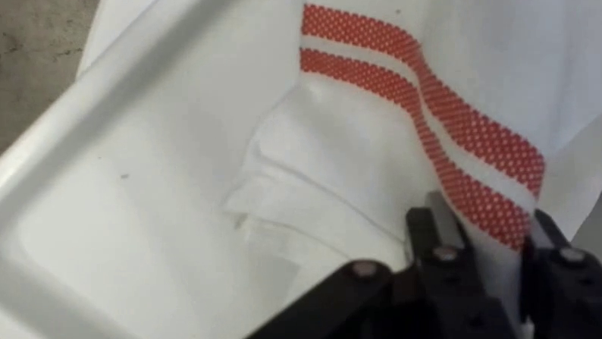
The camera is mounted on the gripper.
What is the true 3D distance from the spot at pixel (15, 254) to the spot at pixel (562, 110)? Best guess: 24.9 cm.
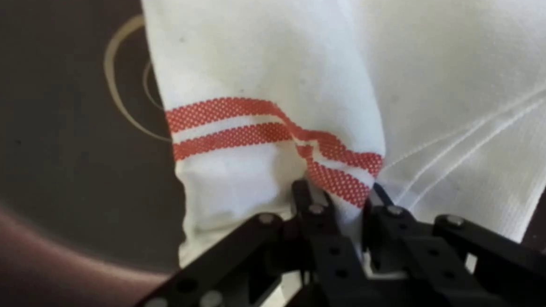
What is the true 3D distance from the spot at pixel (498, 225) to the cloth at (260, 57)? Best guess: 13.3 cm.
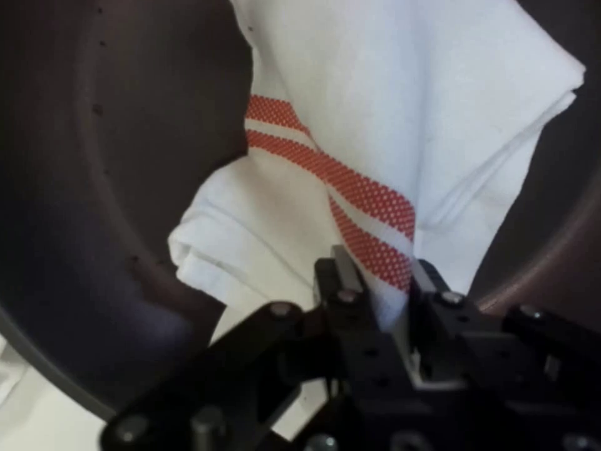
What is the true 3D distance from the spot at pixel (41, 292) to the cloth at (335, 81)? Best guess: 14.1 cm.
